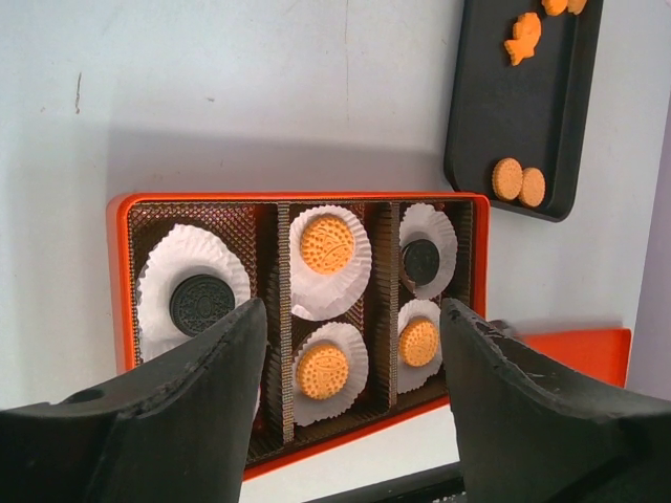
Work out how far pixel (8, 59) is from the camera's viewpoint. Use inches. about 10.5 inches
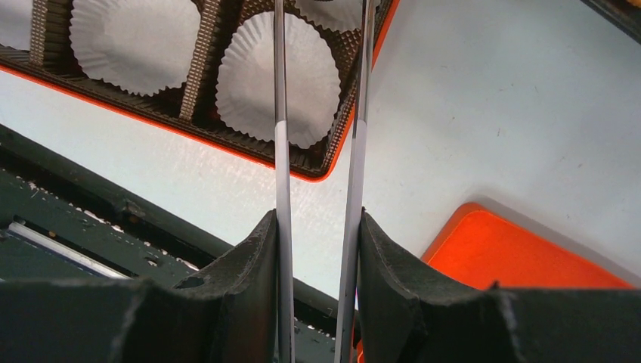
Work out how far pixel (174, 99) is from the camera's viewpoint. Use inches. about 9.4 inches
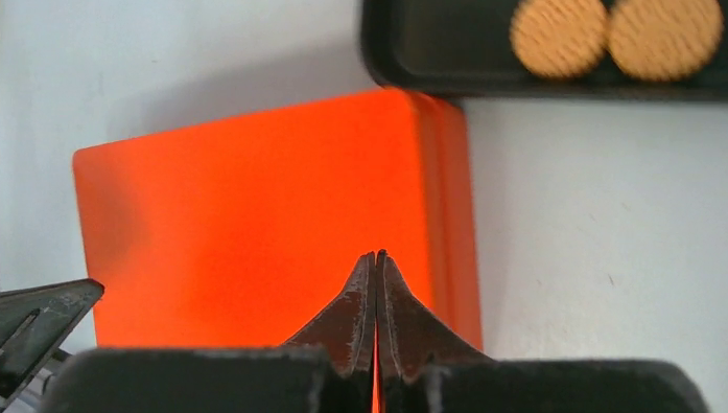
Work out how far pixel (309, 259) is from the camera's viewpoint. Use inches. about 9.9 inches
